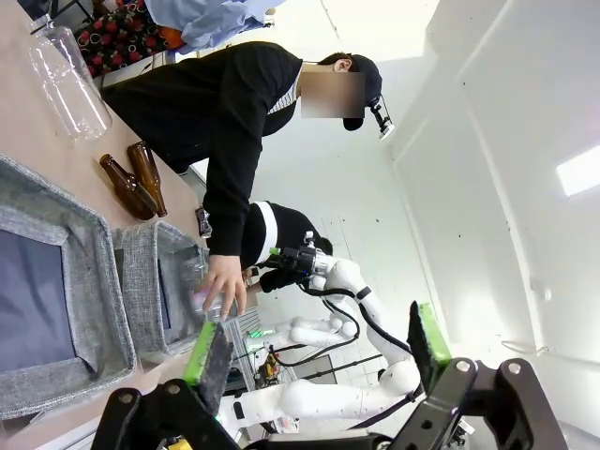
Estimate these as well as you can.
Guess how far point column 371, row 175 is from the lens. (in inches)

157.1 inches

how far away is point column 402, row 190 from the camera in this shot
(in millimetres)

3813 millimetres

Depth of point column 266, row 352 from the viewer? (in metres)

2.205 metres

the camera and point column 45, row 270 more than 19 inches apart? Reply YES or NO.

NO

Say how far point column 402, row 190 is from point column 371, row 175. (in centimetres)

42.3 centimetres

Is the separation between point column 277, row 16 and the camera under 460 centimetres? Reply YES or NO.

YES

